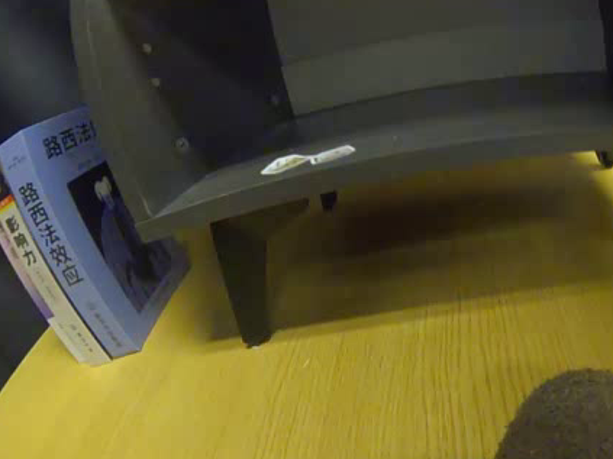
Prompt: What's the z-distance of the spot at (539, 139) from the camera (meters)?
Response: Approx. 0.24 m.

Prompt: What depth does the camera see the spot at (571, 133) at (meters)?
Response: Approx. 0.23 m.

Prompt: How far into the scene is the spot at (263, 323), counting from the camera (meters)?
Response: Approx. 0.38 m.

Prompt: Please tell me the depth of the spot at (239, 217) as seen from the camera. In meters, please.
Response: Approx. 0.37 m.

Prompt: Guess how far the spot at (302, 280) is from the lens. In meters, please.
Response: Approx. 0.45 m.

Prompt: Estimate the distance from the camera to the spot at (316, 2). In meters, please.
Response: Approx. 0.50 m.

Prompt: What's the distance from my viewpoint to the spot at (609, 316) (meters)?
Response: Approx. 0.25 m.

